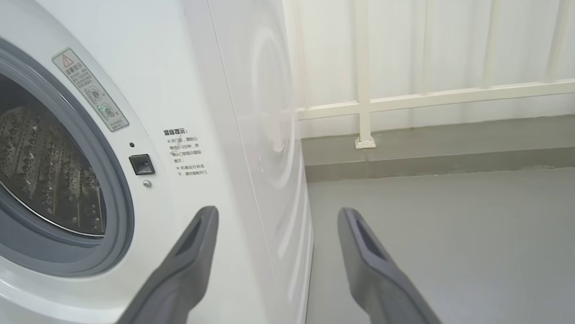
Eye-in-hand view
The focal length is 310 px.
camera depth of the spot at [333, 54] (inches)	41.2
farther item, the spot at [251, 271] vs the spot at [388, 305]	spot at [251, 271]
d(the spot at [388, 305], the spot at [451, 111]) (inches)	50.2
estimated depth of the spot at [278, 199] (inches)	17.5
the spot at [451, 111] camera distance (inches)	46.4
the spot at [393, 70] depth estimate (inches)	42.7
